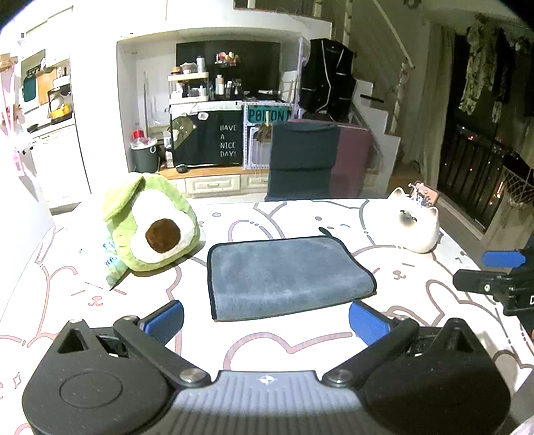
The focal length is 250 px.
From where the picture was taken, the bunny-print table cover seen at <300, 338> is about 370 mm away.
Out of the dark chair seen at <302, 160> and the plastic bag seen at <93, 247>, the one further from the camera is the dark chair.
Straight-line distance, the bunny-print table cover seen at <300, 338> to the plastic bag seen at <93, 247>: 399 mm.
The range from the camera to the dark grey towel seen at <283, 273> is 464 mm.
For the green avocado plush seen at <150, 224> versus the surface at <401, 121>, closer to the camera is the green avocado plush seen at <150, 224>.
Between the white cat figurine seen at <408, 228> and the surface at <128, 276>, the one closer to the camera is the surface at <128, 276>.
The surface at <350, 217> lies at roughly 659 mm from the camera.
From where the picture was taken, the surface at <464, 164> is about 2087 mm away.
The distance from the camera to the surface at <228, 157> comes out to 2101 mm.
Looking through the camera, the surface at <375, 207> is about 718 mm away.
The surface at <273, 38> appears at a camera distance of 1658 mm.
